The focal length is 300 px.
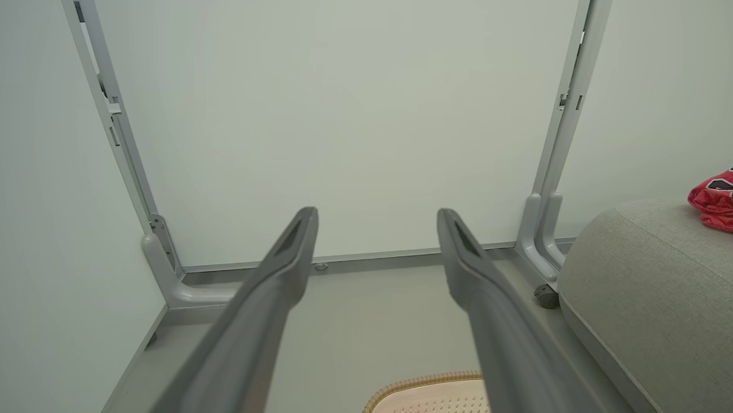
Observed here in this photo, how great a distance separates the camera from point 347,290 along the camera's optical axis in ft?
2.667

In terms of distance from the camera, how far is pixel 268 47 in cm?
56.4

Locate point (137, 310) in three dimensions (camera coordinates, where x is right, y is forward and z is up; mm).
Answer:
(-436, 556, -198)

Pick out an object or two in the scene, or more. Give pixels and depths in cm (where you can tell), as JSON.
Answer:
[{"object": "lettered garment", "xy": [724, 195]}, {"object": "seat", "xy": [648, 284], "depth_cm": 44.5}, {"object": "pale partition", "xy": [344, 114], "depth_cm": 64.4}]

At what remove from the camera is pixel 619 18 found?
2.049 feet

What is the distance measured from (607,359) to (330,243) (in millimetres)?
626

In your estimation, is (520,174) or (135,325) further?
(520,174)

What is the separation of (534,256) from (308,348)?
63.8 cm

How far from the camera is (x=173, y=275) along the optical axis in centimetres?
64.7

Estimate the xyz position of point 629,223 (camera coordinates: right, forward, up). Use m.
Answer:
(0.466, 0.511, -0.031)

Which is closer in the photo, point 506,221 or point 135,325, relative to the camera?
point 135,325

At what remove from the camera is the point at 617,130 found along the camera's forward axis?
2.462 feet

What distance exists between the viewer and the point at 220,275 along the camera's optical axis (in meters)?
0.810

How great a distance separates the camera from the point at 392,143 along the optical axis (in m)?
0.691

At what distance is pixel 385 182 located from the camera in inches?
28.86

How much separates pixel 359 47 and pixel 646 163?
86.3 cm

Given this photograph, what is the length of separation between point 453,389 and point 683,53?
95.2cm

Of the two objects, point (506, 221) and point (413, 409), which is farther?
point (506, 221)
